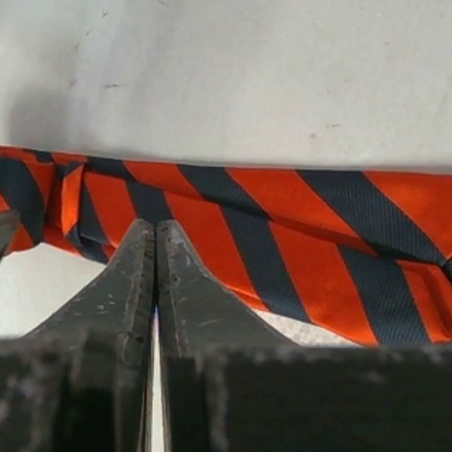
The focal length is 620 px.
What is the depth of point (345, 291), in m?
0.229
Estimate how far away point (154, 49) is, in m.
0.301
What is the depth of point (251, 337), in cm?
7.9
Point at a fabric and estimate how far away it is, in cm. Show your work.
Location: (407, 258)
Endpoints: (301, 319), (315, 170)
Size in the image = √((315 - 301)² + (319 - 170)²) = 150 px
True size ≈ 5.9 cm
Depth = focal length × true size / size in the image = 620 × 5.9 / 150 = 24.4 cm
